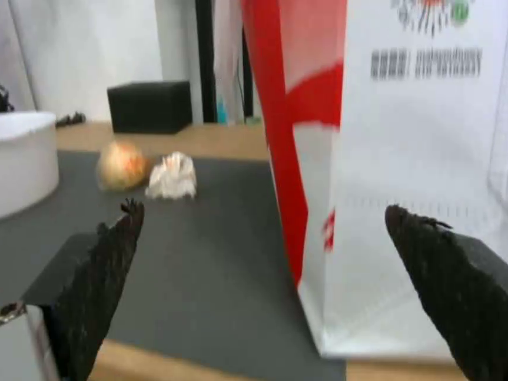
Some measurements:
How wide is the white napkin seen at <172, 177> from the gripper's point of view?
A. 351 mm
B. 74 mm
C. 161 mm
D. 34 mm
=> B
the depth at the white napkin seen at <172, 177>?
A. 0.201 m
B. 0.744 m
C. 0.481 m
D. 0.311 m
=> C
